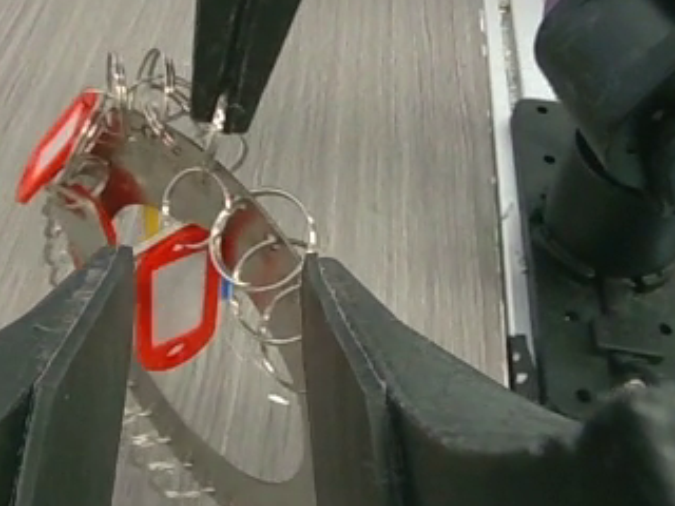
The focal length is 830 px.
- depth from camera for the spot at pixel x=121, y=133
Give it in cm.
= 18.1
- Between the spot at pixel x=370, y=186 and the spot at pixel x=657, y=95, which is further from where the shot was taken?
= spot at pixel x=370, y=186
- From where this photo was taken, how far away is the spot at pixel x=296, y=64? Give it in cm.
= 49.6
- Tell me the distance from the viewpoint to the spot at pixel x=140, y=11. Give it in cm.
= 51.3
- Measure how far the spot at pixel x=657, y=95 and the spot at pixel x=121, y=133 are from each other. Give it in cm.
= 20.3
